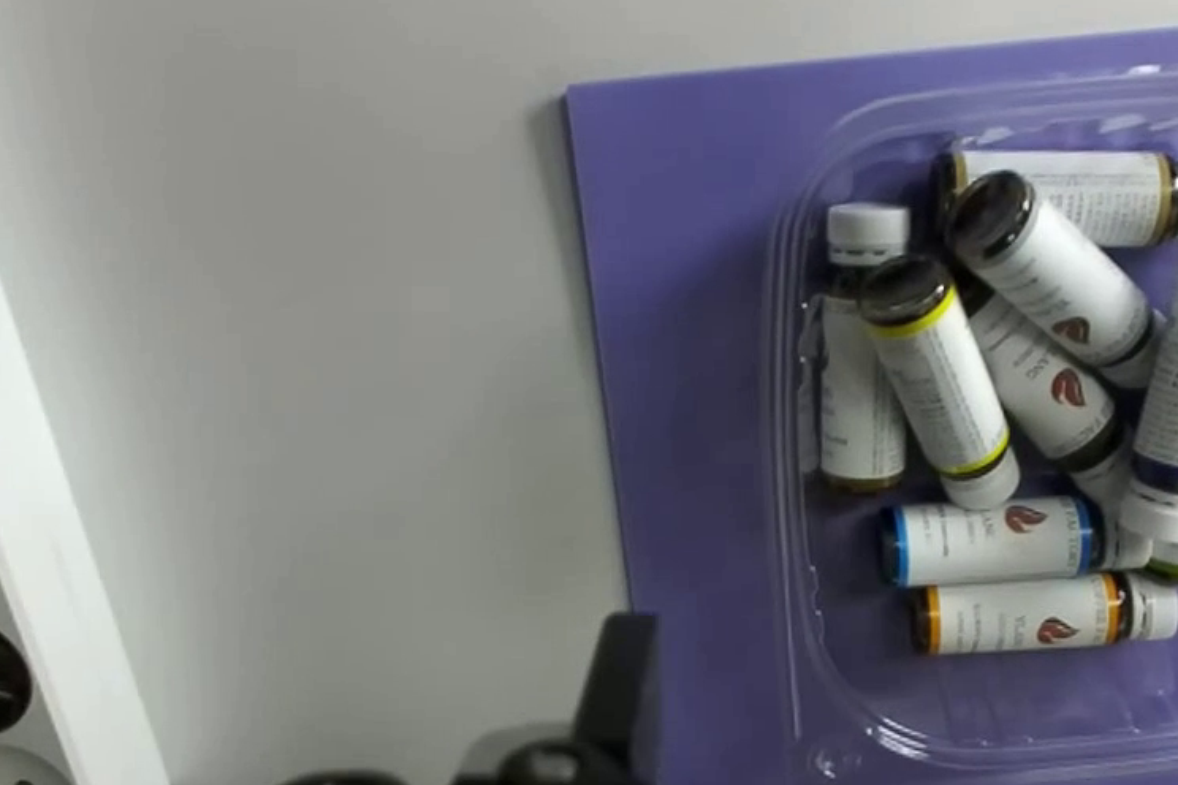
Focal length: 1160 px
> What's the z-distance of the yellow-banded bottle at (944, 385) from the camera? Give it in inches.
approx. 11.7 in
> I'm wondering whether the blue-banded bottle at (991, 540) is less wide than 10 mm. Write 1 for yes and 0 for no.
0
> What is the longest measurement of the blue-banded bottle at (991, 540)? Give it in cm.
approx. 6.7 cm
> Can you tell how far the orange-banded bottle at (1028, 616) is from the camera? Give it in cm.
approx. 34.1 cm
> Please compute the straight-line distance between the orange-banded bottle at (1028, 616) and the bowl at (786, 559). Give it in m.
approx. 0.075 m
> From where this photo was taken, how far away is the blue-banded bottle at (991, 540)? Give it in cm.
approx. 33.2 cm
